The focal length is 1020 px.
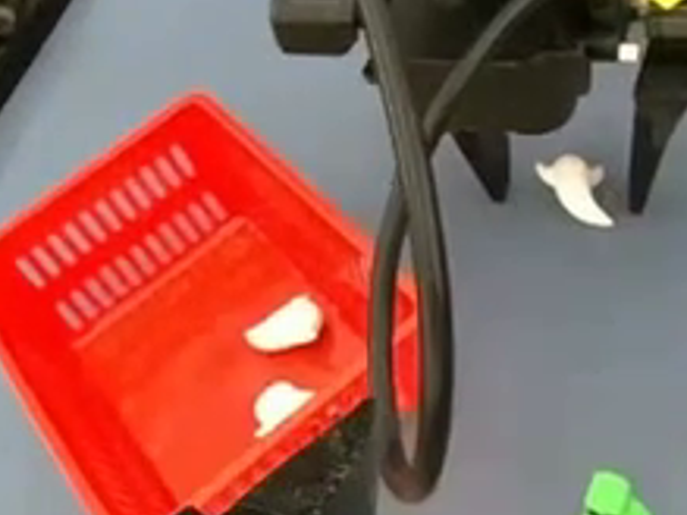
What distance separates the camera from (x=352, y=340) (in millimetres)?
365

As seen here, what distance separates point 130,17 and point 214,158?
0.174m

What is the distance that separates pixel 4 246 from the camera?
0.377 meters

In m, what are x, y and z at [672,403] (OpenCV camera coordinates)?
(0.105, 0.046, 0.316)

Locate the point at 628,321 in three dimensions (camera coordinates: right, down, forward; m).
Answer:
(0.097, 0.022, 0.338)

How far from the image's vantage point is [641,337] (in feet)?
1.095

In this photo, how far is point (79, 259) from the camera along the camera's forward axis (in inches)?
15.57

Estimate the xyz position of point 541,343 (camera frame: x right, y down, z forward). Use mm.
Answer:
(68, 29, 344)

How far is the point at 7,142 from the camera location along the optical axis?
19.99 inches

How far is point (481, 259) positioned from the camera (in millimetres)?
374

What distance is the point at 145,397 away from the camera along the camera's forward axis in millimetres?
382

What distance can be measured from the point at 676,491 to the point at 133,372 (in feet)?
0.664

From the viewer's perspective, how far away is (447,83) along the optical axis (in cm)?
26.0

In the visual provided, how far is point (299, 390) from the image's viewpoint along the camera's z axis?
0.358m
